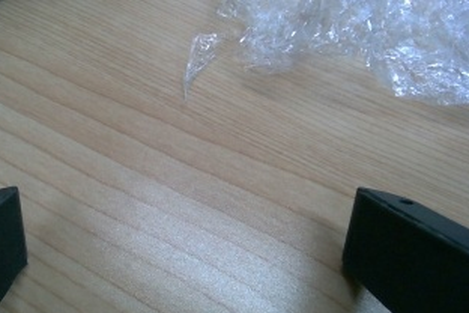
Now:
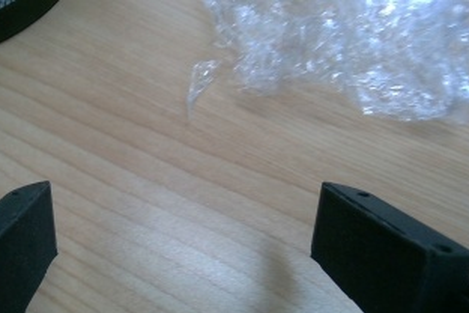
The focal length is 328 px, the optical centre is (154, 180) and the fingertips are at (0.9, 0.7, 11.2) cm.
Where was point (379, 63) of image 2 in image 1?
[411, 38]
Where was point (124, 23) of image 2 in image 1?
out of view
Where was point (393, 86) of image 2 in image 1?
[429, 64]
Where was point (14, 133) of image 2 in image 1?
out of view
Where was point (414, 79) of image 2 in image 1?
[454, 55]
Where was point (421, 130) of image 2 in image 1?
[459, 116]
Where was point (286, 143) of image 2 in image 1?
[299, 130]
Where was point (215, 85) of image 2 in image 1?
[218, 62]
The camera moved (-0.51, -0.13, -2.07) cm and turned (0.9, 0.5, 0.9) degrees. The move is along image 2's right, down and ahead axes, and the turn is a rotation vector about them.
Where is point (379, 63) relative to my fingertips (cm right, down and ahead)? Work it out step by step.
Match in image 1: (411, 38)
Lens distortion: small
Corrected for the turn = (411, 38) rotated by (-0.9, -0.5, -0.9) degrees = (403, 41)
Parallax in x = 403 − 379 = 24 px
Pixels from centre = 403 − 154 = 249 px
Depth = (focal length × move right − pixels from centre × move ahead) / parallax = (328 × (-0.51) − 249 × (-2.07)) / 24 = (-167.28 − (-515.43)) / 24 = 348.15 / 24 = 14.5 cm
Right of the camera ≈ 10.1 cm
Down from the camera ≈ -5.2 cm
Offset = (right, down, depth) − fingertips = (10.1, -5.2, 14.5) − (0.9, 0.7, 11.2) = (9.2, -5.9, 3.3) cm
Between the fingers? no
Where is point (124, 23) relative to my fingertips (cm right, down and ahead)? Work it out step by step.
Match in image 1: out of view, so can't triangulate
Depth ≈ 17.6 cm
Right of the camera = (x − centre x) × depth / focal length = (124 − 154) × 17.6 / 328 = -1.6 cm
Down from the camera = (y − centre y) × depth / focal length = (23 − 180) × 17.6 / 328 = -8.4 cm
Offset = (right, down, depth) − fingertips = (-1.6, -8.4, 17.6) − (0.9, 0.7, 11.2) = (-2.5, -9.1, 6.4) cm
Between the fingers? no
